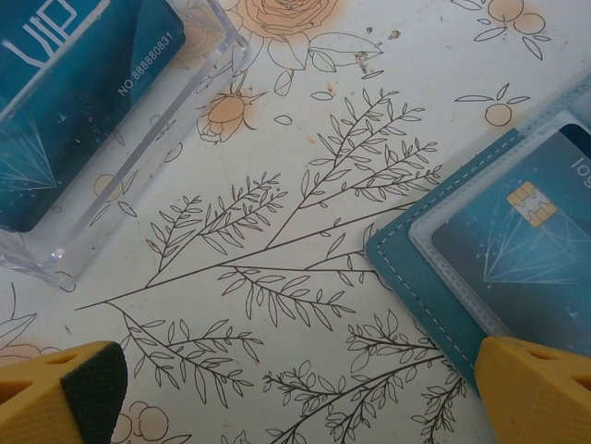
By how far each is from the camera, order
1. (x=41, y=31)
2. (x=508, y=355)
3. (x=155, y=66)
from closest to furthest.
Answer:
(x=508, y=355) < (x=41, y=31) < (x=155, y=66)

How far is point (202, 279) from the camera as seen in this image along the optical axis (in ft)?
0.373

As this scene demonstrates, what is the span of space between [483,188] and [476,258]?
0.067 ft

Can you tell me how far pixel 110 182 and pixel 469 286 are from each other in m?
0.116

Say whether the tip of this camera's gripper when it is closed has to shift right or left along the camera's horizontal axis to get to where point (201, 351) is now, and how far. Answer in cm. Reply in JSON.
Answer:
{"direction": "left", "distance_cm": 2.9}

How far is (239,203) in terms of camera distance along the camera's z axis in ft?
0.389

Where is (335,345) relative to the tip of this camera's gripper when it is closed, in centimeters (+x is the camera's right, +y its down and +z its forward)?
(1.1, 0.0, 1.1)

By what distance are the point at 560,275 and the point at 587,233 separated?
14 millimetres

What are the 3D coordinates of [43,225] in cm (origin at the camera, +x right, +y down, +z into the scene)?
(-8.1, 0.1, 11.7)

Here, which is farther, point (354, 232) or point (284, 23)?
point (284, 23)

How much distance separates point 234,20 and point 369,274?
0.107 meters

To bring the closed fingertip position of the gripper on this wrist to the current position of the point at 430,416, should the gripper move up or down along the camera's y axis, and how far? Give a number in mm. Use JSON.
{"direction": "down", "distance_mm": 17}

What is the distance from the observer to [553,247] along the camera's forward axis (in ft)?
0.312

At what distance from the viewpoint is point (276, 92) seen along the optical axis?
5.02 inches

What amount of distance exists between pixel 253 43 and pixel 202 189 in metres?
0.059

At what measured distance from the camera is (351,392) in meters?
0.100

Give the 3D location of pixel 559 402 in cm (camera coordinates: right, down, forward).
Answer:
(4.9, 3.3, 6.6)

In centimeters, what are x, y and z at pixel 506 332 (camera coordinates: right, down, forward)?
(5.5, 2.8, 9.2)

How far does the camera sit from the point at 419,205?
0.349 feet

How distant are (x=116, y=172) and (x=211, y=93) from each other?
1.69 inches

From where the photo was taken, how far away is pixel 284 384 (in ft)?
0.338

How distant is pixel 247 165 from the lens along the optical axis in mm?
122

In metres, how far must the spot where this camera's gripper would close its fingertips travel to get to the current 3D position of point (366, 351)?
0.021

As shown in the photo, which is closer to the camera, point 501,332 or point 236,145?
point 501,332

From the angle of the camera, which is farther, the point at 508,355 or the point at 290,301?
the point at 290,301

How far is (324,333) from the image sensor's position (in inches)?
4.14

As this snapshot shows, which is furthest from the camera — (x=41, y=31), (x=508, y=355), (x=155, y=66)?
(x=155, y=66)
